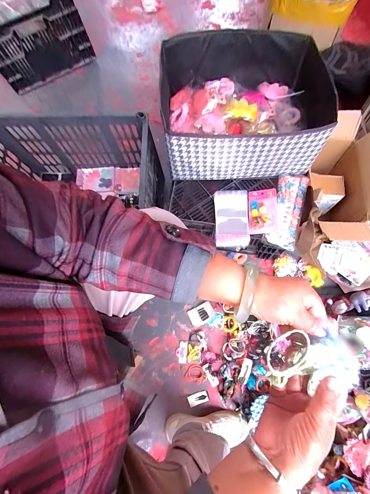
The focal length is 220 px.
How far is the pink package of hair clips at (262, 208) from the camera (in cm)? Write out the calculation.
Endpoints: (262, 190), (263, 234)
Physical size: about 12.7 cm
Apparent size = sqrt((263 - 262)^2 + (234 - 190)^2) = 44 px
Distance from the camera = focal length * physical size / apparent size = 220 * 12.7 / 44 = 63.5 cm
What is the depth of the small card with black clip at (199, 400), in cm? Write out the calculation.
Endpoints: (188, 402), (208, 394)
Physical size: about 6.8 cm
Apparent size = sqrt((208 - 188)^2 + (402 - 394)^2) = 22 px
Distance from the camera = focal length * physical size / apparent size = 220 * 6.8 / 22 = 68.0 cm
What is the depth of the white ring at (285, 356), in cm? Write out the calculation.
Endpoints: (294, 329), (294, 373)
Physical size: about 5.0 cm
Apparent size = 373 - 329 = 44 px
Distance from the camera = focal length * physical size / apparent size = 220 * 5.0 / 44 = 25.0 cm
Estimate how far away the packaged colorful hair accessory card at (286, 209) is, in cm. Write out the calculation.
Endpoints: (294, 176), (278, 247)
Physical size: about 21.1 cm
Apparent size = sqrt((294 - 278)^2 + (247 - 176)^2) = 73 px
Distance from the camera = focal length * physical size / apparent size = 220 * 21.1 / 73 = 63.6 cm
